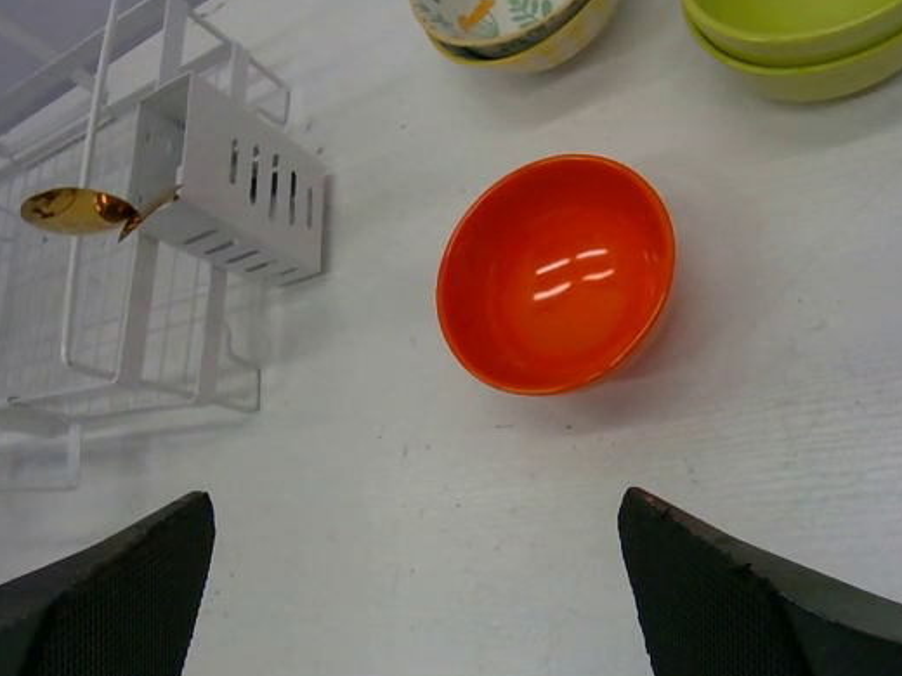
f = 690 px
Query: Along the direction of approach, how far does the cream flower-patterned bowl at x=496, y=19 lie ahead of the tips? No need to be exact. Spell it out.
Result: thirty-three centimetres
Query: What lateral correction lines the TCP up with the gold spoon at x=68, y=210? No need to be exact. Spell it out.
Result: left sixteen centimetres
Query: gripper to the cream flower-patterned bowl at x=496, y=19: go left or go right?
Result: right
